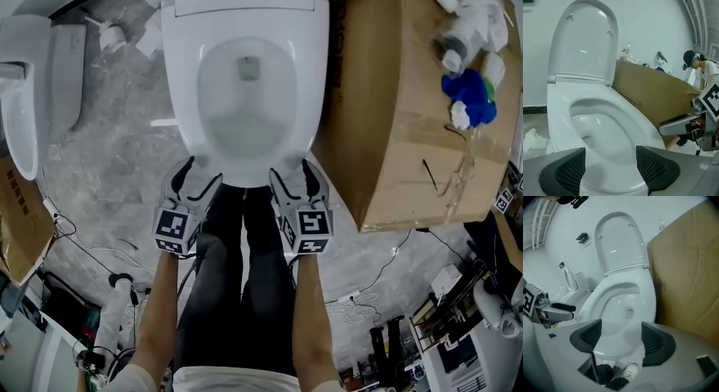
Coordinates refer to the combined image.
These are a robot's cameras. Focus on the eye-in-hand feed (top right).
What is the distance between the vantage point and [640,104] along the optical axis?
1.304 ft

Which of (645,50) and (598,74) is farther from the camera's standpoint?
(645,50)

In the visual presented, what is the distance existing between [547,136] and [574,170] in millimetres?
653

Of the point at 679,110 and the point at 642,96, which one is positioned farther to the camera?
the point at 642,96

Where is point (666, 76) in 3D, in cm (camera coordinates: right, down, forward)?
(19.4, -9.3, 32.1)

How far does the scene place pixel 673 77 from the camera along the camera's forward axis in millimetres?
301

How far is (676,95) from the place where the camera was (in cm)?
28.8

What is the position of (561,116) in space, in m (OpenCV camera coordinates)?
(-0.157, 0.048, 0.168)

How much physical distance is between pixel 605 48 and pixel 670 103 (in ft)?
1.531

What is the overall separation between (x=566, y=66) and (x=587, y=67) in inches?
4.53

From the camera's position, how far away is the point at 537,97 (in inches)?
18.74

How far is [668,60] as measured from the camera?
1.450 metres

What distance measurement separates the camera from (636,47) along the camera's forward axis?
86.1cm

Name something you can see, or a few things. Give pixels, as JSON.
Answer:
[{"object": "person", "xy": [705, 72]}]

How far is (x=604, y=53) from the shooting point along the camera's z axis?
0.462m

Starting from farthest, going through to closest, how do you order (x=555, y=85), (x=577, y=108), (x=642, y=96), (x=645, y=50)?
(x=645, y=50) > (x=642, y=96) > (x=577, y=108) > (x=555, y=85)

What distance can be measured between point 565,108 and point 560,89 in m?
0.127

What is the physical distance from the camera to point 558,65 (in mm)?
305
